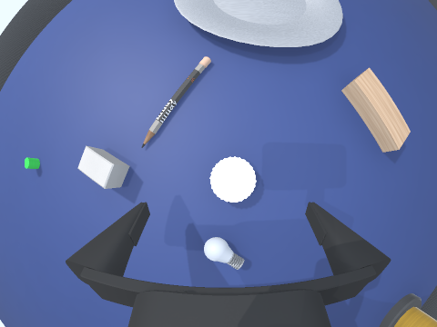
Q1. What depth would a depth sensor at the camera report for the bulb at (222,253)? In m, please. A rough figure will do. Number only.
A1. 0.14

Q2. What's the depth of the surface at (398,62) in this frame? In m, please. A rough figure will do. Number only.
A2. 0.16

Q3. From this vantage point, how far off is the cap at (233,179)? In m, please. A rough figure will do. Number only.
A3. 0.15

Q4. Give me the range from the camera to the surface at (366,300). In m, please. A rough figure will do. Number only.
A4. 0.15

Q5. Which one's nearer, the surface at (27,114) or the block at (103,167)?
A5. block at (103,167)

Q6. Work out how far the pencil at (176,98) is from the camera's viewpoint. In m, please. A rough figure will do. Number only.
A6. 0.16

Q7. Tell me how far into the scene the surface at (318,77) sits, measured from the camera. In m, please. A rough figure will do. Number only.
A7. 0.17

